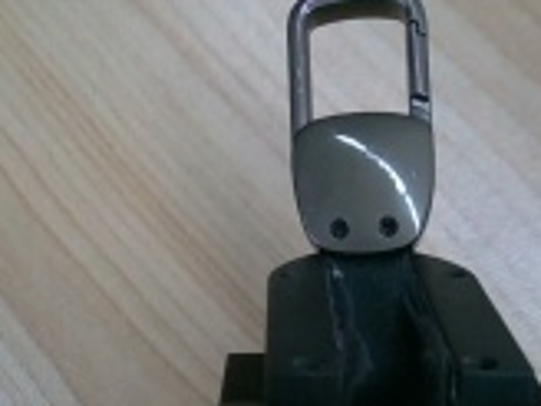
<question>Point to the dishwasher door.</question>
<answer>Not in this picture.</answer>
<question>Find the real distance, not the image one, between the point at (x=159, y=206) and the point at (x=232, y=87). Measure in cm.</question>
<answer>~3.2 cm.</answer>
